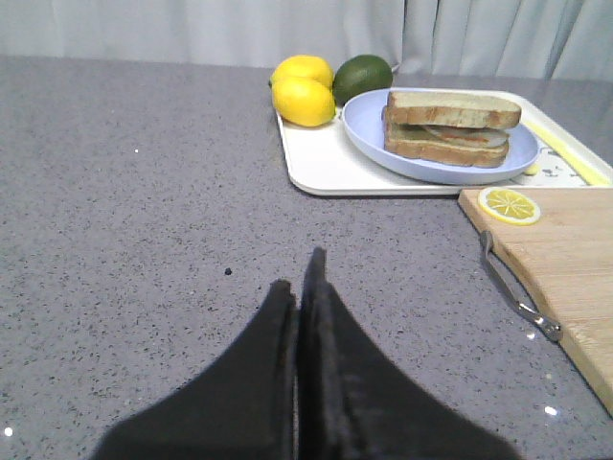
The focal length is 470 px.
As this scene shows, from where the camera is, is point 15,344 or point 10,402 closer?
point 10,402

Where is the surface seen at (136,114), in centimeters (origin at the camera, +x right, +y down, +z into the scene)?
(-20.9, -11.5, 57.8)

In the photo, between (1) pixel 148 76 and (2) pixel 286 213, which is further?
(1) pixel 148 76

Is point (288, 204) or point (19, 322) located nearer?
point (19, 322)

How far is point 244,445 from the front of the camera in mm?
54

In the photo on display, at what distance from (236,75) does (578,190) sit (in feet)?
1.592

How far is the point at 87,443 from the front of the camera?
0.829 feet

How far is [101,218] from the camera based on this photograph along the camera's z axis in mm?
409

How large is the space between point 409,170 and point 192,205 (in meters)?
0.214

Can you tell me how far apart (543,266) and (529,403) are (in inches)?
5.04

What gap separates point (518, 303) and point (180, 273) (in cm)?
26.0

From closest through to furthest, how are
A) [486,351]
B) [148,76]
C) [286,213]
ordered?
1. [486,351]
2. [286,213]
3. [148,76]

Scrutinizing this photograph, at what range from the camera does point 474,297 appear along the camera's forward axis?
0.369 m

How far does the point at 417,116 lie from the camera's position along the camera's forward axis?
0.497 metres

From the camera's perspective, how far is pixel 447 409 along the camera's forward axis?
0.067m

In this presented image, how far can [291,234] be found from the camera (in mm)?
412

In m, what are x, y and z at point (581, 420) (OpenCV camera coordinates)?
(0.168, 0.130, 0.290)

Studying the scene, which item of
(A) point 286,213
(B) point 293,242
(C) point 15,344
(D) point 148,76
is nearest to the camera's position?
(C) point 15,344

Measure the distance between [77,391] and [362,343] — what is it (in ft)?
0.821

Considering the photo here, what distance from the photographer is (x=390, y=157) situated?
1.549ft

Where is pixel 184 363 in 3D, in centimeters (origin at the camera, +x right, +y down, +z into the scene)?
(-7.7, 9.8, 29.8)

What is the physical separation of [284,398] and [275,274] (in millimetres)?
295

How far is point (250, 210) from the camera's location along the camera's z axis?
0.436m
